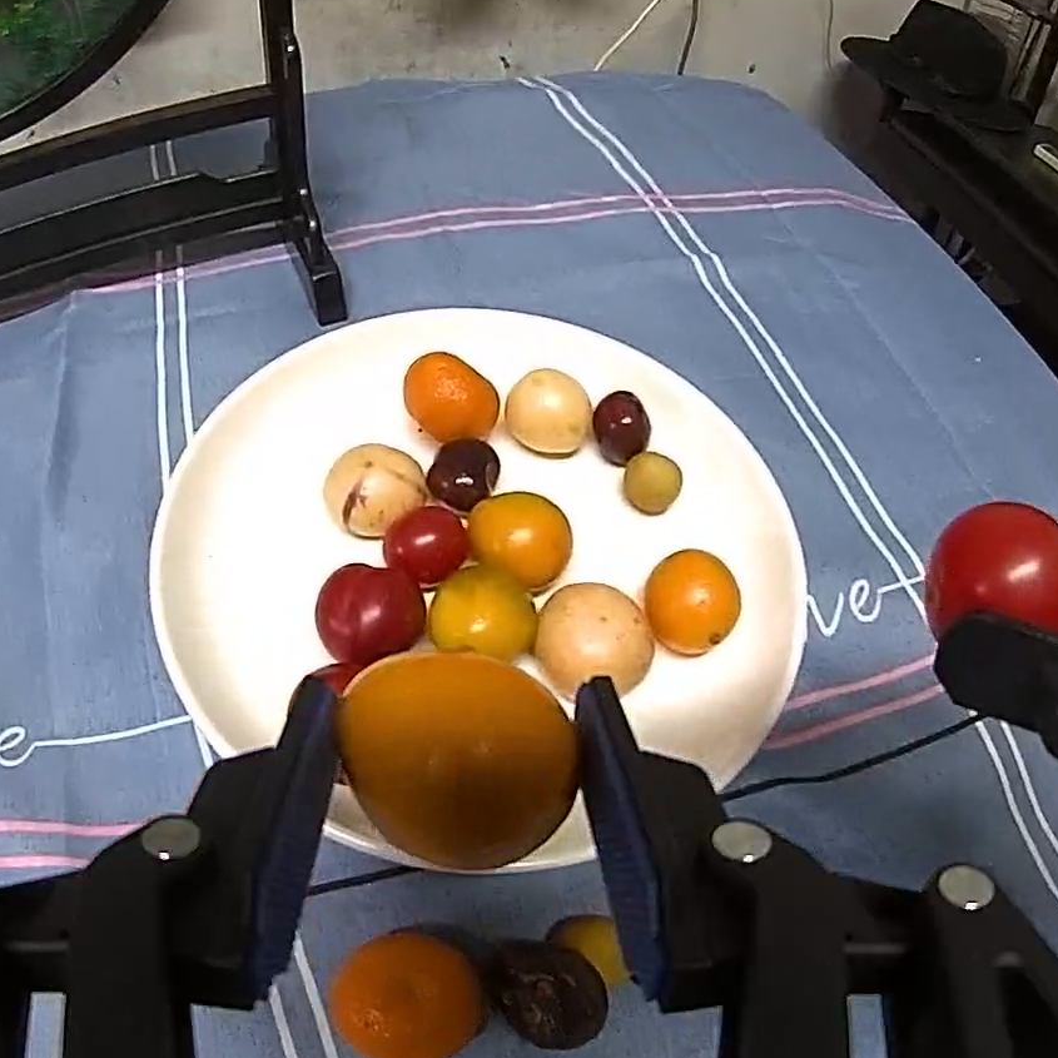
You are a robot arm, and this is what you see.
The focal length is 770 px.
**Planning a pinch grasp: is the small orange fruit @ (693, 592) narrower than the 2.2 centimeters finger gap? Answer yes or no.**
no

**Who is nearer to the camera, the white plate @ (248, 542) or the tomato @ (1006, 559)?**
tomato

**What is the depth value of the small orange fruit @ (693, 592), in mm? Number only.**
271

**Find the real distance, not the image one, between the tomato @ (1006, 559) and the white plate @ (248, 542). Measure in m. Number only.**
0.266

